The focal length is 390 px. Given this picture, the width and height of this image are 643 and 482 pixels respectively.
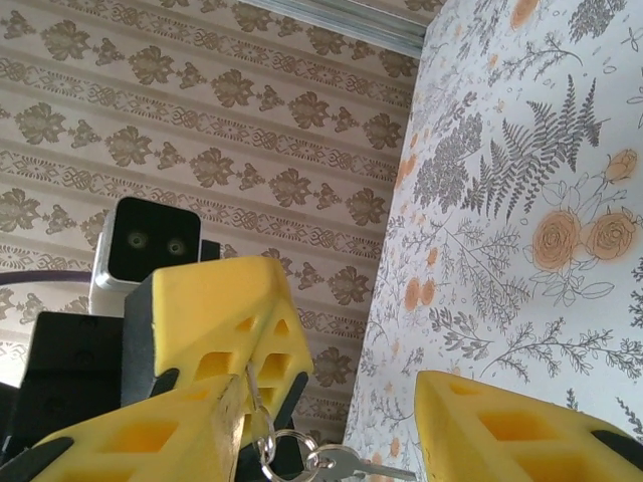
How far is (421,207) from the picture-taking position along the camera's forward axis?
487 millimetres

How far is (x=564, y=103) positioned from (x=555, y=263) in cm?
11.6

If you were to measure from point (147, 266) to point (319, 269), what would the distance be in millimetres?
503

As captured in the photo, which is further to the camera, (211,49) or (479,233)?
(211,49)

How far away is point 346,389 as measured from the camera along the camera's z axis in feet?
2.189

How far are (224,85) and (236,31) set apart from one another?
0.100m

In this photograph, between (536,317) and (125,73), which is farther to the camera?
(125,73)

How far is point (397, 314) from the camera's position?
0.480 meters

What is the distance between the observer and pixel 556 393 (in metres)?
0.223

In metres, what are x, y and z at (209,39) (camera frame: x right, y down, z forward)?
(-0.197, -0.345, 0.667)

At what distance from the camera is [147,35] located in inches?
25.59

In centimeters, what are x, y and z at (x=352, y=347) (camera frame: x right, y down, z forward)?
(4.7, 18.4, 67.4)

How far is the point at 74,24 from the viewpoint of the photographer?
632 millimetres

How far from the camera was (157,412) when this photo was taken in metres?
0.072

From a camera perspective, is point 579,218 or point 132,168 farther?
point 132,168

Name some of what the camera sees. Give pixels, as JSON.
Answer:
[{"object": "key ring", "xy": [269, 449]}]

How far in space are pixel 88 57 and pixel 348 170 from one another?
0.465 m

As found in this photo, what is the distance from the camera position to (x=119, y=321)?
155 mm
